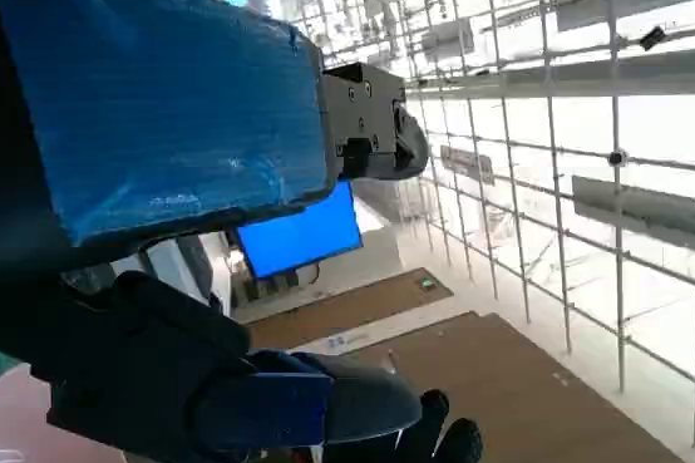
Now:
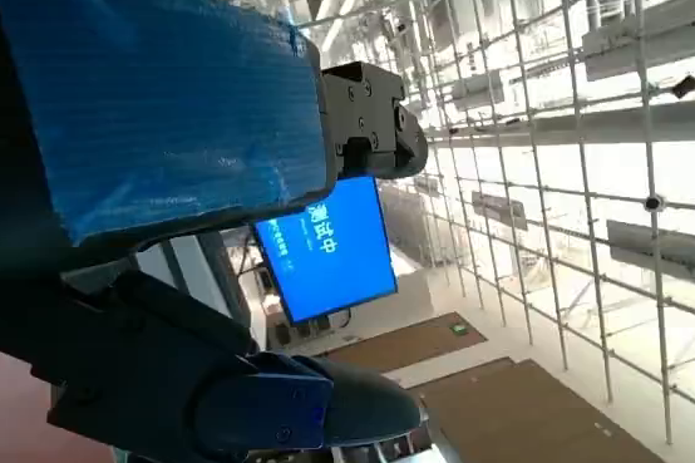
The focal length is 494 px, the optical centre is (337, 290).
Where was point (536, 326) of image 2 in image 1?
[501, 281]
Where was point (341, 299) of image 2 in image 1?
[307, 255]
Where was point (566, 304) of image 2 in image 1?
[530, 259]
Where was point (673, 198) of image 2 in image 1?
[636, 154]
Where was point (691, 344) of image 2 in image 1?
[646, 297]
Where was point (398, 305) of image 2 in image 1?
[366, 260]
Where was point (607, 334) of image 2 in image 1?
[568, 288]
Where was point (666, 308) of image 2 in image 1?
[625, 262]
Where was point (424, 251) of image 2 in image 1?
[393, 206]
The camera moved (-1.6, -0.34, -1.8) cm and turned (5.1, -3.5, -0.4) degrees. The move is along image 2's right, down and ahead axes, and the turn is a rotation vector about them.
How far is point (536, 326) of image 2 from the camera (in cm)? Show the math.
Match in image 1: (501, 281)
Lens distortion: small
Corrected for the turn = (501, 281) rotated by (-5.1, 3.5, 0.4) degrees = (536, 327)
Disparity in y = 327 − 326 = 1 px, too small to triangulate
Depth ≈ 419.5 cm
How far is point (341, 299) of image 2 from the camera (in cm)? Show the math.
Match in image 1: (307, 255)
Lens distortion: small
Corrected for the turn = (307, 255) rotated by (-5.1, 3.5, 0.4) degrees = (337, 299)
Disparity in x = 337 − 341 = -4 px, too small to triangulate
Depth ≈ 148.6 cm
